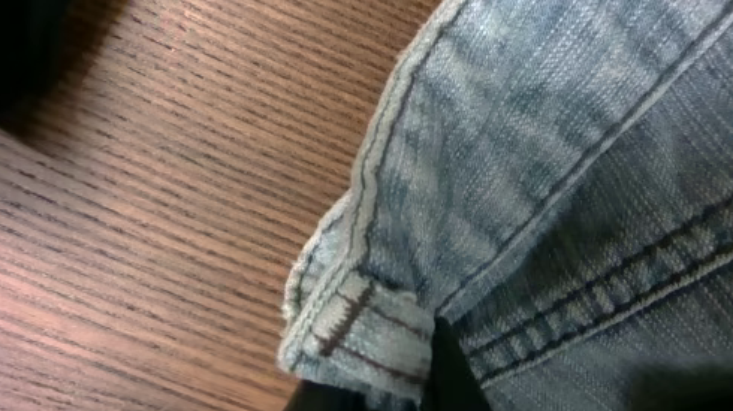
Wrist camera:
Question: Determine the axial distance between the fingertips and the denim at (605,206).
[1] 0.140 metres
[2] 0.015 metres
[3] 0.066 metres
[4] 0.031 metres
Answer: [2] 0.015 metres

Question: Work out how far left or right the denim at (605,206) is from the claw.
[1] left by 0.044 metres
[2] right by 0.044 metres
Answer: [2] right by 0.044 metres

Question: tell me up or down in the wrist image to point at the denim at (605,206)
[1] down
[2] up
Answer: [2] up

